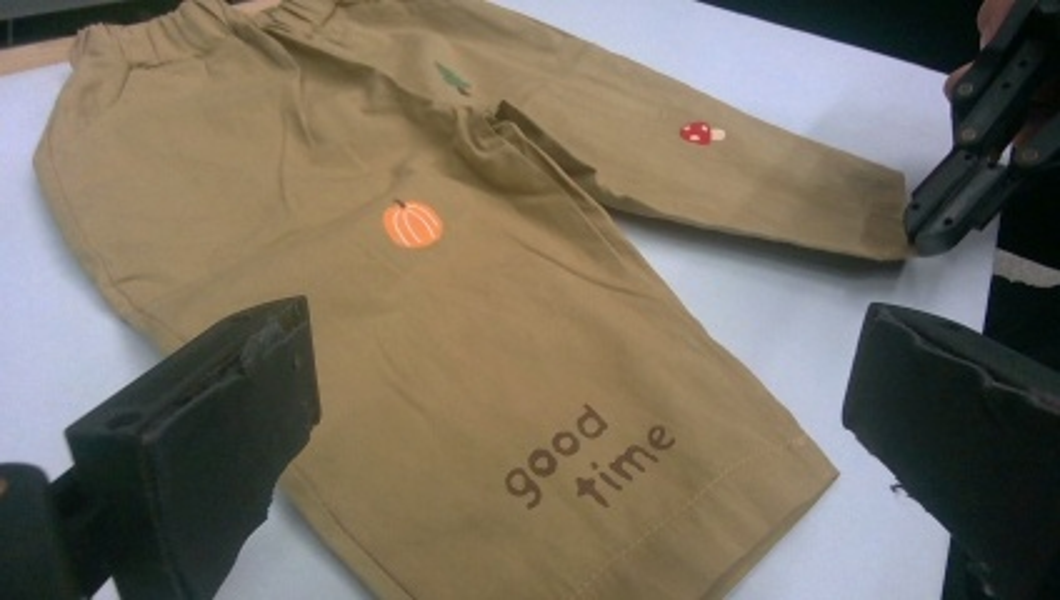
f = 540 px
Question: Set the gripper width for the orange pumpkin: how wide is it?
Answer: 2.5cm

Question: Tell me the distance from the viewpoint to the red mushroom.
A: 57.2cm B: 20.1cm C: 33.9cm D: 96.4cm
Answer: C

